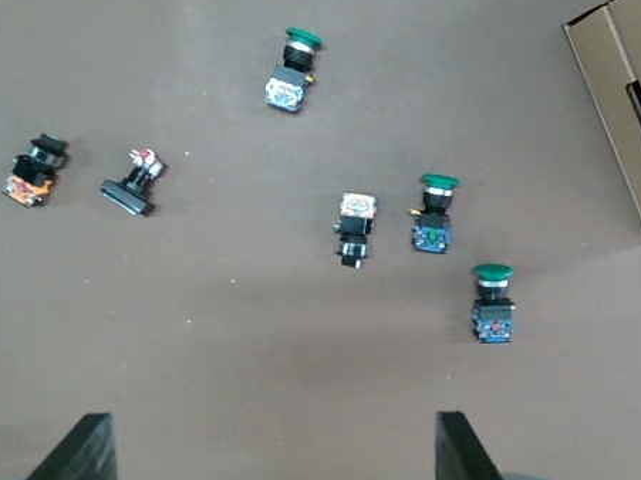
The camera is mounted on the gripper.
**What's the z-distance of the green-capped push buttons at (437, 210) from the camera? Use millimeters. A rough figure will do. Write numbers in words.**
five hundred fifty-eight millimetres

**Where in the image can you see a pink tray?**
no pink tray visible

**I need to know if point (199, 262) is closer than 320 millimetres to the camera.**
no

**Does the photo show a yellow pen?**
no

